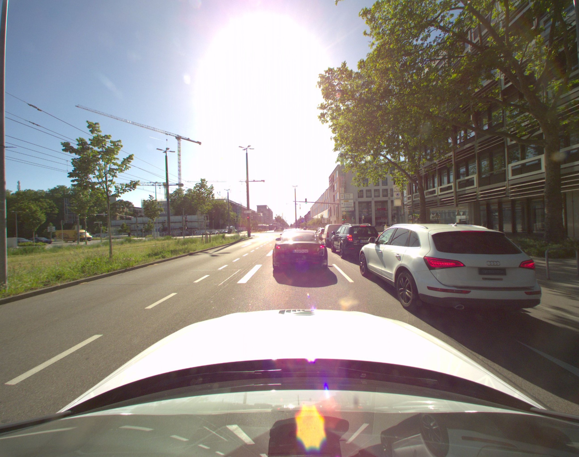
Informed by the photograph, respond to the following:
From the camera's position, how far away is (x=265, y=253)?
1304cm

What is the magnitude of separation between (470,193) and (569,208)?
643 centimetres

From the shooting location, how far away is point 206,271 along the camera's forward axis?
7696 mm

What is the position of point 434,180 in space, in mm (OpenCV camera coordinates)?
(16776, -5485, 25804)

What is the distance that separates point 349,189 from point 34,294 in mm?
69505

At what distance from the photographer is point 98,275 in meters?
6.73

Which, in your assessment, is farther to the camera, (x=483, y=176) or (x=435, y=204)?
(x=435, y=204)

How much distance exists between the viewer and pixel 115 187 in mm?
9765

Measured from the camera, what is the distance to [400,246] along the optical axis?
14.9 ft

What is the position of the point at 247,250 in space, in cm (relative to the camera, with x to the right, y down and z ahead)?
(-321, 158, 1511)

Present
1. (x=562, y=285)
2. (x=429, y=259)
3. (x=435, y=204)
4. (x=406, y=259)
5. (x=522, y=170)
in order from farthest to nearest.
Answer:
(x=435, y=204), (x=522, y=170), (x=562, y=285), (x=406, y=259), (x=429, y=259)

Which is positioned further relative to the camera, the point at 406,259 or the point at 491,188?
the point at 491,188

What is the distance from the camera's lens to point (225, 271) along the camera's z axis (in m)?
7.66

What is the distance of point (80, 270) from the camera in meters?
6.49

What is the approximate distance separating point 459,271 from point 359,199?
2692 inches

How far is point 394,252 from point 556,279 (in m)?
5.33

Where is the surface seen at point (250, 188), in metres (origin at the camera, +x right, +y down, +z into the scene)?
(-6.92, -6.09, 34.87)

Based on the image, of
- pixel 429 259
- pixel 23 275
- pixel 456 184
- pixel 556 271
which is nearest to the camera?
pixel 429 259

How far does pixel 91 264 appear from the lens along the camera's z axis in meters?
7.70

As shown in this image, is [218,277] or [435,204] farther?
[435,204]

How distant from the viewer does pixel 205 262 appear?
998cm

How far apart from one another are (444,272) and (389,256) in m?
1.40

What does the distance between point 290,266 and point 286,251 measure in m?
0.56
